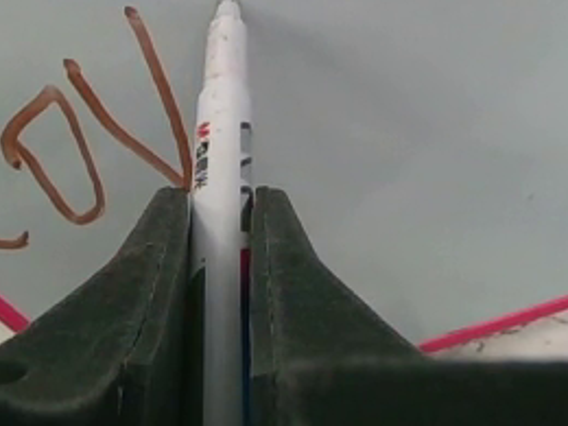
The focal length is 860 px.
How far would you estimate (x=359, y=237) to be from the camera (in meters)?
0.25

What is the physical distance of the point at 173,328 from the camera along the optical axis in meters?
0.10

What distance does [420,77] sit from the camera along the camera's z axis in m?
0.20

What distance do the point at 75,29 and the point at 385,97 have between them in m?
0.07

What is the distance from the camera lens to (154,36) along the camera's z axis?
183 mm

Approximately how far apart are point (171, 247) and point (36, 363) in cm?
4.1

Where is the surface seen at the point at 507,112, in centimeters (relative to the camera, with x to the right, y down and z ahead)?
(5.6, -2.5, 21.3)

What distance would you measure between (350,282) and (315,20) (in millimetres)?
100

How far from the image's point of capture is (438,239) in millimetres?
251

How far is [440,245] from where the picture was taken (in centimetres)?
25.3

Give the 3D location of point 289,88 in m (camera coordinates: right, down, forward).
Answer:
(0.001, -0.029, 0.199)

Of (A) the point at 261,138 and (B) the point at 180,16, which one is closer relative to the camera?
(B) the point at 180,16

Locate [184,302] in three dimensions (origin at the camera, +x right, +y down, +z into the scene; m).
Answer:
(-0.013, 0.011, 0.110)

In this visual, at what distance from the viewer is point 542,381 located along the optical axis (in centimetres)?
3.7

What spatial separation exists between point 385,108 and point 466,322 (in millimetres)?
104

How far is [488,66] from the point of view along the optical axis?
7.90 inches

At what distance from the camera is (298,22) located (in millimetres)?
185

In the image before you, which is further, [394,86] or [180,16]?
[394,86]

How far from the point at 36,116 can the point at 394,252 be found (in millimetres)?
111

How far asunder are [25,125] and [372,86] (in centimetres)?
8.2
